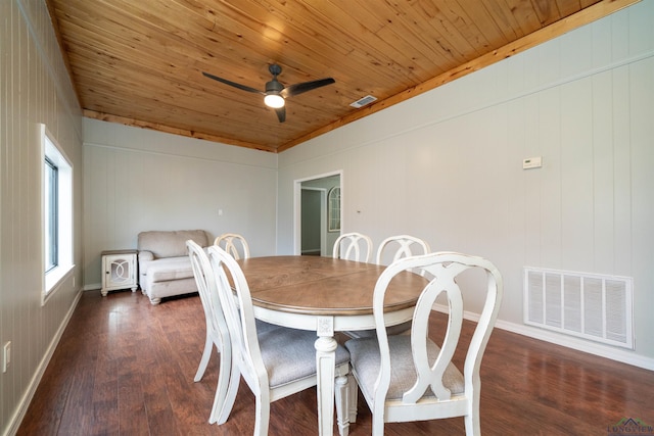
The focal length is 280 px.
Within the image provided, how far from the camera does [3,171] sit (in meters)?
1.30

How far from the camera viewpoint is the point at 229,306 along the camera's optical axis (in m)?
1.27

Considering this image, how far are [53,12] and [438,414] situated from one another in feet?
11.8

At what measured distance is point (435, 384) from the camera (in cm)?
105

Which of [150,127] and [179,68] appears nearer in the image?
[179,68]

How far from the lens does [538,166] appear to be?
2.40m

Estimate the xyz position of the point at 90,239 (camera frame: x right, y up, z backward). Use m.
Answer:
(-3.49, -0.32, -4.06)

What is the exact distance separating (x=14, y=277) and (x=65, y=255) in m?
1.90

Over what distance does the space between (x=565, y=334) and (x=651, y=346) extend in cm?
46

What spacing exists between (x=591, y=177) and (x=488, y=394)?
182 cm

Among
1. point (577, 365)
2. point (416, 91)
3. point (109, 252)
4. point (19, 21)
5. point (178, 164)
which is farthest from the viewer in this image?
point (178, 164)

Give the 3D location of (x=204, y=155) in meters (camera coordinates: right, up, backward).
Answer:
(-2.25, 1.15, -5.07)

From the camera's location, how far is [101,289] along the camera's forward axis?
12.6 feet

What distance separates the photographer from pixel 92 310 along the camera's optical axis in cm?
316

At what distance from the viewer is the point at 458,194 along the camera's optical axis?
2930 mm

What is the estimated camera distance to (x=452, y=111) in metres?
2.98

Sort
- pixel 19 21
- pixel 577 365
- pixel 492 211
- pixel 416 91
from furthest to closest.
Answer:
pixel 416 91, pixel 492 211, pixel 577 365, pixel 19 21

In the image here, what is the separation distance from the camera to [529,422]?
1.44m

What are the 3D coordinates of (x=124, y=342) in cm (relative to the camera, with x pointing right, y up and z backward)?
(-175, -107, -237)

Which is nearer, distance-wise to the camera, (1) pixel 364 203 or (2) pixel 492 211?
(2) pixel 492 211

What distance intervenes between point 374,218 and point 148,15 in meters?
3.09

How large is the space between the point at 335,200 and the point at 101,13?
5804 mm
